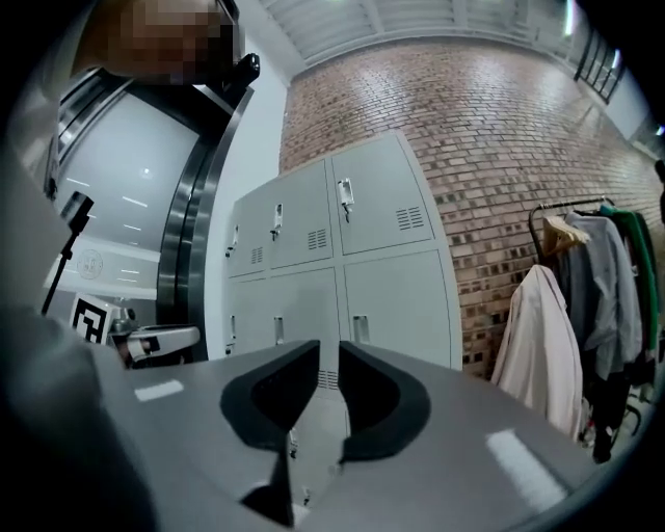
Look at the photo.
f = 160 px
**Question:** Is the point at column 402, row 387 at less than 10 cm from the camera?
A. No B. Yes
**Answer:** B

